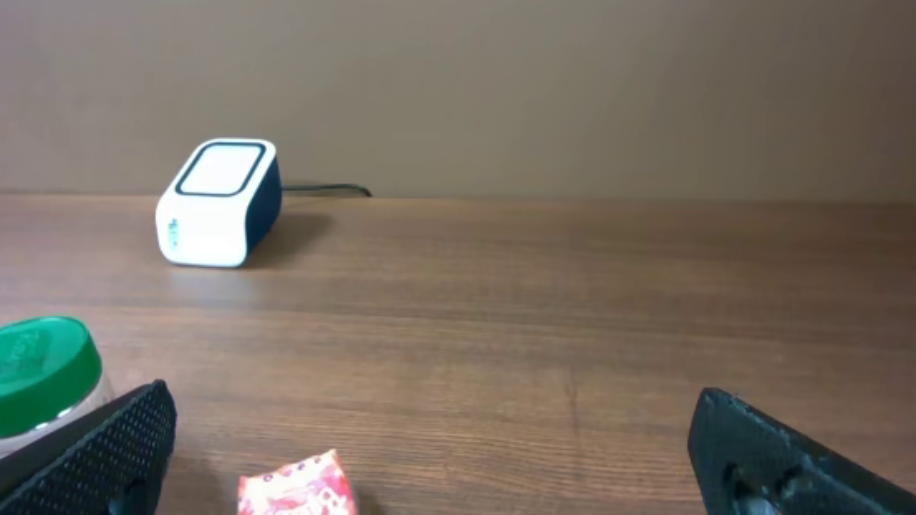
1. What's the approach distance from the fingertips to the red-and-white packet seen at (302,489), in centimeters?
10.5 centimeters
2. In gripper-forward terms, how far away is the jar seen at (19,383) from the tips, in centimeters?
12.1 centimeters
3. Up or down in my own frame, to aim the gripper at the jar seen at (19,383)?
Down
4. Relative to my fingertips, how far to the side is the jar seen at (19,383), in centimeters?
Left 19.5 centimeters
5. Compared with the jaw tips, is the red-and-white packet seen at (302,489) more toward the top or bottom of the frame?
Bottom
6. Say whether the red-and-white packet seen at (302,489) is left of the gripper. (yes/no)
Yes
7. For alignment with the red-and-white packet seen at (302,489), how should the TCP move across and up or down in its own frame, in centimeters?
Left 6.3 centimeters, down 15.4 centimeters
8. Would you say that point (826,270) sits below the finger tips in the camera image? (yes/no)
No
